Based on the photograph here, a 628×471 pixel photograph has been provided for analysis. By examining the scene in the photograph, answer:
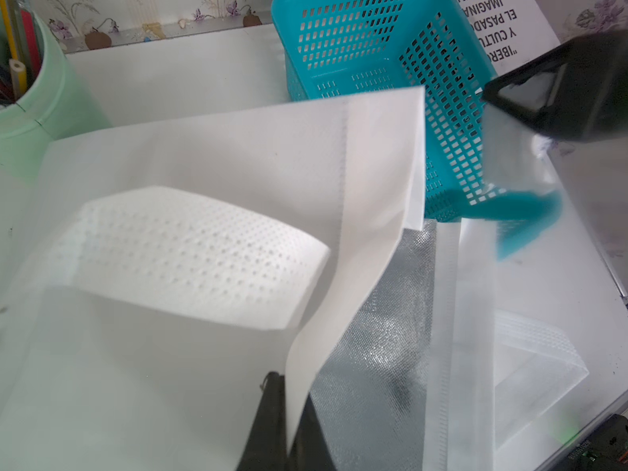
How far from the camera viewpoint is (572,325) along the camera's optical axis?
474 mm

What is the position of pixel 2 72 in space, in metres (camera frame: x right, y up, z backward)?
(-0.206, 0.101, -0.157)

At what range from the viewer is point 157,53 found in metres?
0.35

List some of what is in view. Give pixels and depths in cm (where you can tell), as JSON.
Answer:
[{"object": "delivery bag", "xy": [200, 162]}, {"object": "pencil cup", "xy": [26, 104], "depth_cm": 15.9}]

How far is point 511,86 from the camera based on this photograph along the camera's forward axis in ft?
0.84

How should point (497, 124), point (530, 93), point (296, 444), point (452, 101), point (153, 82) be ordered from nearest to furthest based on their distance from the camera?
point (296, 444)
point (530, 93)
point (497, 124)
point (153, 82)
point (452, 101)

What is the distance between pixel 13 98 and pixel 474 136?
49.6cm

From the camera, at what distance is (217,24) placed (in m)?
0.41

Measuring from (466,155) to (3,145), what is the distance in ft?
1.67

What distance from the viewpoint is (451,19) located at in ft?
1.24

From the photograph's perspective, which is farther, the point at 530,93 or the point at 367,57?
the point at 367,57

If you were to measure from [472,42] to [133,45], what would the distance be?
0.45 metres

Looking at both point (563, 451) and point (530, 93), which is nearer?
point (530, 93)

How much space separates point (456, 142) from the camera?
16.68 inches

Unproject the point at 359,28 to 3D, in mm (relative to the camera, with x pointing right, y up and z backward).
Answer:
(62, 275, -387)

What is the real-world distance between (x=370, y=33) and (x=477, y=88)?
167 millimetres

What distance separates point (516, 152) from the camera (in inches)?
10.59

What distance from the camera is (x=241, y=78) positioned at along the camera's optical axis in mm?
378
